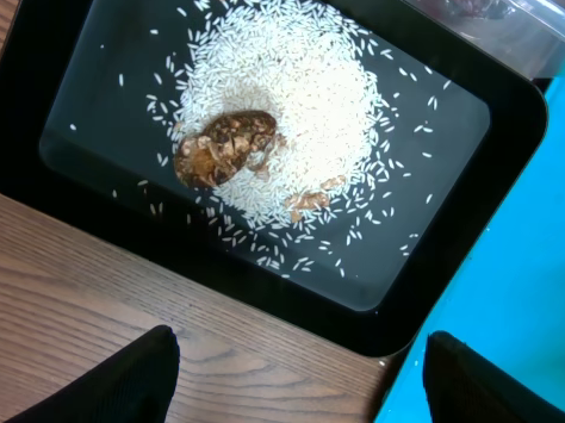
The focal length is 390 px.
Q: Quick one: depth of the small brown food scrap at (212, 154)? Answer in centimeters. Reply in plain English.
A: The small brown food scrap at (212, 154) is at a depth of 22.1 cm.
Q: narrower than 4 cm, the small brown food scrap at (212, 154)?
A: yes
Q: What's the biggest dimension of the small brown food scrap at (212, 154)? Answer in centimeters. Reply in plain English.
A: Taking its longest dimension, the small brown food scrap at (212, 154) measures about 6.6 cm.
